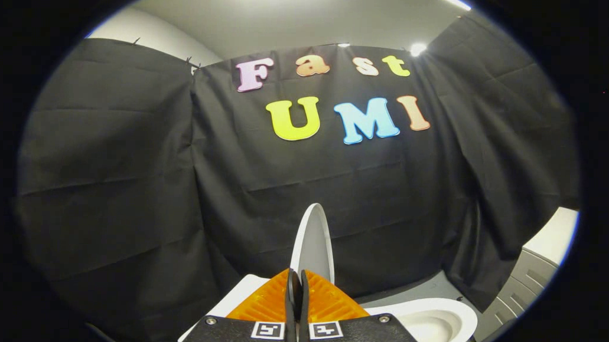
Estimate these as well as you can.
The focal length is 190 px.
Prompt: What's the camera's distance to the spot at pixel 251,258?
(A) 97.2 centimetres
(B) 44.5 centimetres
Response: A

Prompt: For this image, determine the depth of the spot at pixel 412,259.
(A) 56.5 centimetres
(B) 100.7 centimetres
(C) 31.7 centimetres
(D) 17.8 centimetres
Response: B

Prompt: Say the depth of the spot at pixel 234,227.
(A) 53.2 centimetres
(B) 28.7 centimetres
(C) 98.8 centimetres
Response: C

Prompt: Calculate the distance from the spot at pixel 374,87 to the spot at pixel 412,259.
(A) 138.1 centimetres
(B) 63.5 centimetres
(C) 93.7 centimetres
(D) 203.5 centimetres
Response: A

Prompt: Distance of the spot at pixel 311,91 from the lens?
(A) 31.9 centimetres
(B) 120.5 centimetres
(C) 16.4 centimetres
(D) 62.0 centimetres
Response: B

Prompt: From where this photo was taken, how far away is the spot at pixel 262,192?
(A) 105.5 centimetres
(B) 172.8 centimetres
Response: A

